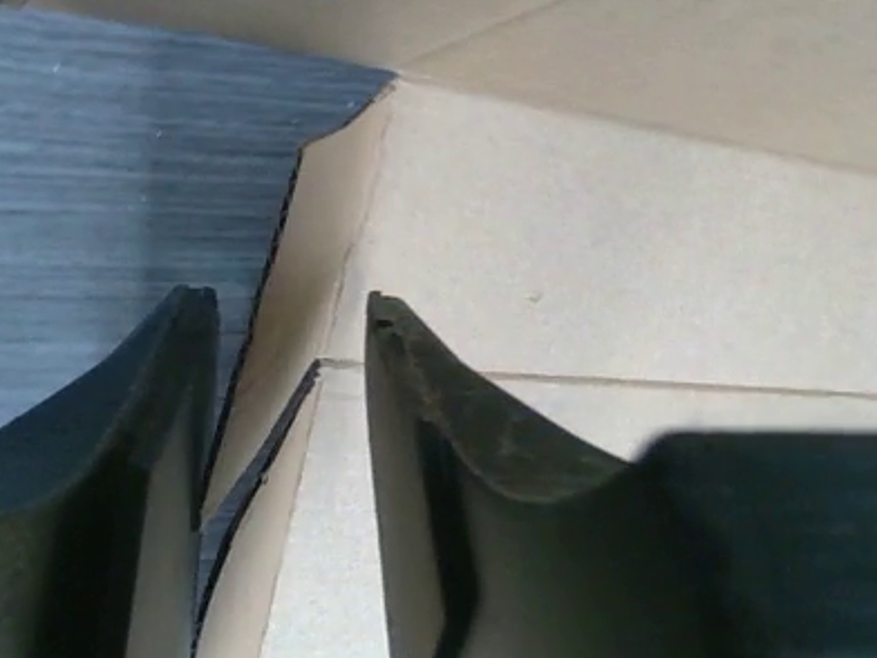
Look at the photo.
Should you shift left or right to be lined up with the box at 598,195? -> Right
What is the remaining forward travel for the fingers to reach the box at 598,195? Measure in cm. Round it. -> 5 cm
